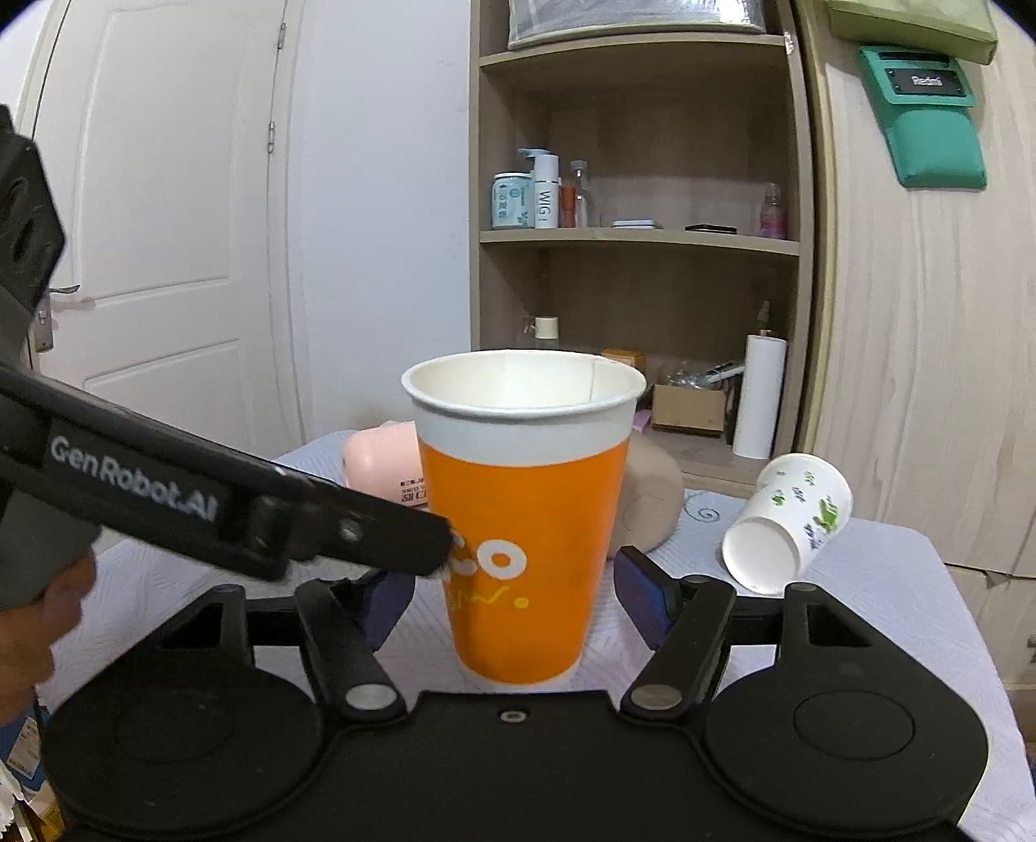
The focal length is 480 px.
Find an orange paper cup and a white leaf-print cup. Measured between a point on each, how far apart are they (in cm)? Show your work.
Orange paper cup: at (523, 436), depth ≈ 13.0 cm
White leaf-print cup: at (800, 507), depth ≈ 23.7 cm
Difference in the image plane ≈ 16.3 cm
Depth difference = 23.7 - 13.0 = 10.7 cm
Total distance = sqrt(difference in the image plane^2 + depth difference^2) = sqrt(16.3^2 + 10.7^2) = 19.5 cm
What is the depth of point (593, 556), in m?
0.164
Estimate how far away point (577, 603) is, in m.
0.171
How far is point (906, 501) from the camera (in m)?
0.442
